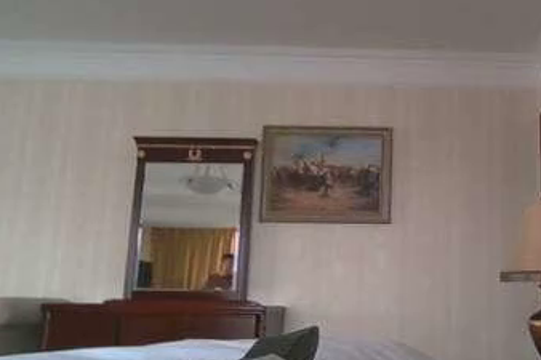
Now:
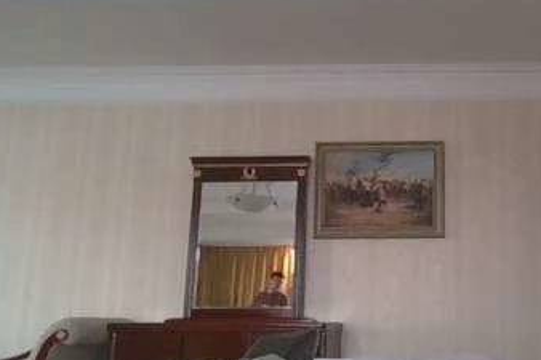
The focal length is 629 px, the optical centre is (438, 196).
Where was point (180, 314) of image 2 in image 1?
[120, 295]
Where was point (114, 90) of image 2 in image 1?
[56, 66]
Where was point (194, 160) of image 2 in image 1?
[138, 140]
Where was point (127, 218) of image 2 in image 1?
[67, 197]
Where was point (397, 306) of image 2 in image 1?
[341, 291]
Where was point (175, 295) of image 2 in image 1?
[115, 276]
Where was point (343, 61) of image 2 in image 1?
[292, 44]
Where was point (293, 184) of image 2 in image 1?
[239, 167]
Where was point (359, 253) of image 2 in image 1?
[304, 238]
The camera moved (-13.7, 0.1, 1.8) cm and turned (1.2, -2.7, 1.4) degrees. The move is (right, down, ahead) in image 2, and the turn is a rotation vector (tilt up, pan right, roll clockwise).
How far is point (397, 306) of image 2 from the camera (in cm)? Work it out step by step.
Same point in image 1: (341, 291)
Lens distortion: small
With the camera's turn undone = (341, 291) rotated by (-1.2, 2.7, -1.4) degrees = (373, 306)
Disparity in x = 373 - 397 = -24 px
Pixels from centre = 373 - 438 = -65 px
Depth = (focal length * move right - pixels from centre * move ahead) / disparity = (629 * (-13.7) - (-65) * 1.8) / (-24) = (-8617.3 - (-117)) / (-24) = -8500.3 / (-24) = 354.2 cm
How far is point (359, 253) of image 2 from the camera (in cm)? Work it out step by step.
Same point in image 1: (304, 238)
Lens distortion: small
With the camera's turn undone = (304, 238) rotated by (-1.2, 2.7, -1.4) degrees = (336, 254)
Disparity in x = 336 - 359 = -23 px
Pixels from centre = 336 - 438 = -102 px
Depth = (focal length * move right - pixels from centre * move ahead) / disparity = (629 * (-13.7) - (-102) * 1.8) / (-23) = (-8617.3 - (-183.6)) / (-23) = -8433.7 / (-23) = 366.7 cm
